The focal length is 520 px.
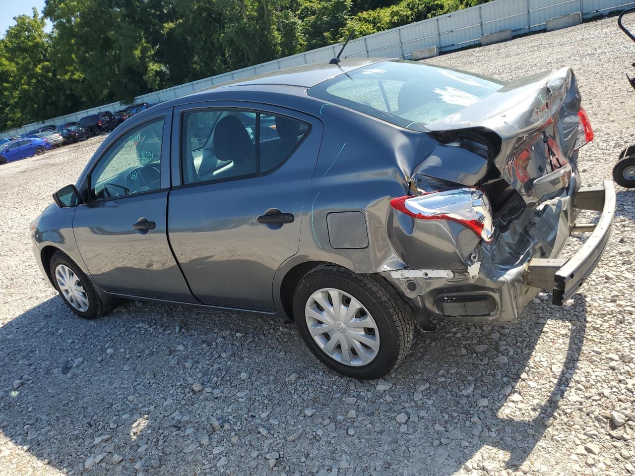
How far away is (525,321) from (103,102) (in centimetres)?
5666

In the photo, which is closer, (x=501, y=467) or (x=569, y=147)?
(x=501, y=467)

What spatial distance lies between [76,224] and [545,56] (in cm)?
1555

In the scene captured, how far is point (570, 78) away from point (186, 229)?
2751mm

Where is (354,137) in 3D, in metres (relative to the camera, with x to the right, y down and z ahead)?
(0.21, -0.56, 2.89)

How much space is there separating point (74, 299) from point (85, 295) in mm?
243

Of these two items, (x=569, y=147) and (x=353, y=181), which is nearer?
(x=353, y=181)

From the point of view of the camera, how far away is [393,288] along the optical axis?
9.43 ft

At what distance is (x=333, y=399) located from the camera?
3203 mm

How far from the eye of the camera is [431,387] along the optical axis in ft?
10.3

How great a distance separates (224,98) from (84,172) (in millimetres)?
1678

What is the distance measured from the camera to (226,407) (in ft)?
11.0

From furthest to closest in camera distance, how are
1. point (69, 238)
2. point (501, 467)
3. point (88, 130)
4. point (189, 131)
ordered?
point (88, 130) → point (69, 238) → point (189, 131) → point (501, 467)

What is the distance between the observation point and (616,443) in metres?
2.47

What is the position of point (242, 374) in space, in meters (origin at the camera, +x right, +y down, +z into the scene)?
(-0.52, 0.95, 3.65)

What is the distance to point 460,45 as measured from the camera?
93.3 feet

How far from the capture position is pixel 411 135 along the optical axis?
279 centimetres

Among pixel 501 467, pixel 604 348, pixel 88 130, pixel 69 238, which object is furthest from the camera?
pixel 88 130

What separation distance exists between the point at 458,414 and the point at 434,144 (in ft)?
4.82

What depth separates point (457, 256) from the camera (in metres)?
2.57

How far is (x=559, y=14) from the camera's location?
989 inches

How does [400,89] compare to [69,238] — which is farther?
[69,238]

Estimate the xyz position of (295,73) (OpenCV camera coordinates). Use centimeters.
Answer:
(-15, -117, 373)
